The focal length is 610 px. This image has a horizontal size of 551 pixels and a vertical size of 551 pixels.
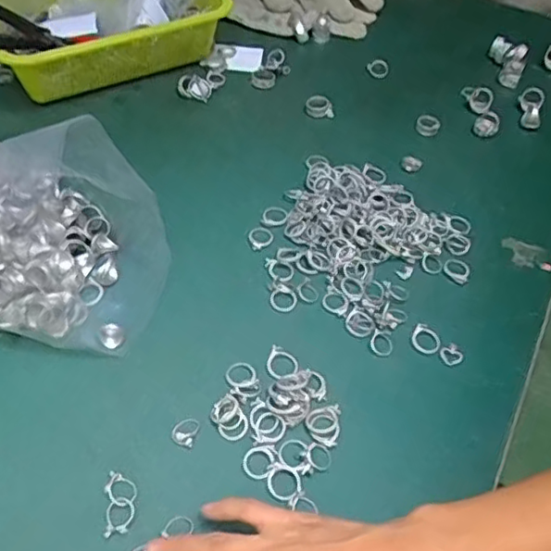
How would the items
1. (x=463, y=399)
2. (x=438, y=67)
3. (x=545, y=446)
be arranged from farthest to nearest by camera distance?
(x=545, y=446) > (x=438, y=67) > (x=463, y=399)

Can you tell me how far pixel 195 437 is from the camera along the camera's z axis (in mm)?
419

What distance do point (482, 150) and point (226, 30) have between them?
366 mm

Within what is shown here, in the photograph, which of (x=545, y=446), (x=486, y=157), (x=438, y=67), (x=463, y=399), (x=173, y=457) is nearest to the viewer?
(x=173, y=457)

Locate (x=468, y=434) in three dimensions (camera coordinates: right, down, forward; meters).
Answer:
(0.137, 0.113, 0.439)

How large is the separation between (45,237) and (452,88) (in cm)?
53.2

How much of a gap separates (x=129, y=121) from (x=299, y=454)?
412mm

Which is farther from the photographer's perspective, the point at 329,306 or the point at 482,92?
the point at 482,92

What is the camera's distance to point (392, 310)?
0.494 meters

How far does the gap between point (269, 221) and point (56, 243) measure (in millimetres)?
187

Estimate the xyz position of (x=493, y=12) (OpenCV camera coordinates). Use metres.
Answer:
(0.297, -0.359, 0.827)

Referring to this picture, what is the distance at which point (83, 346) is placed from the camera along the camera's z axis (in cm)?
45.4

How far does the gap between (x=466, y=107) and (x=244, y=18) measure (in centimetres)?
32.0

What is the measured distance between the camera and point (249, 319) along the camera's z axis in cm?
49.1

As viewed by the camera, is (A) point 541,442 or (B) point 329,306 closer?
(B) point 329,306

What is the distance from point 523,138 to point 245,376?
43.1cm

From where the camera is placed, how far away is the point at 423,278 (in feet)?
1.720

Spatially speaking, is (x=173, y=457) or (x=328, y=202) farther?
(x=328, y=202)

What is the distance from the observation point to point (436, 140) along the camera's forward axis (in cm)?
66.2

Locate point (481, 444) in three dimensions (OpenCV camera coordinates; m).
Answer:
(0.144, 0.118, 0.434)

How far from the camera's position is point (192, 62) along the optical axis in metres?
0.723

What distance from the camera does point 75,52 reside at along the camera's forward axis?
2.099ft

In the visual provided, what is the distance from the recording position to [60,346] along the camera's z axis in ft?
1.478
